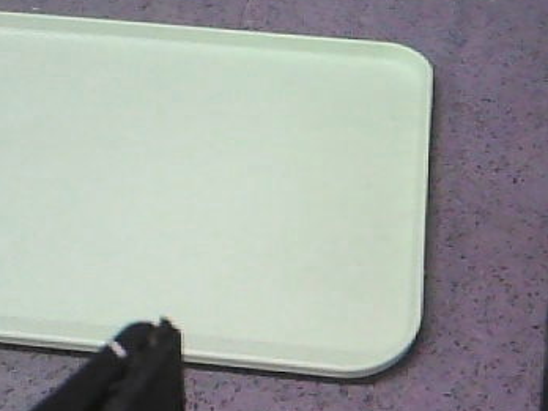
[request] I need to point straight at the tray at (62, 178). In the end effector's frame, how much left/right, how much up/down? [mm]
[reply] Move 163 mm to the left and 92 mm down.
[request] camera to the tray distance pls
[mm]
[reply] 436 mm from the camera.
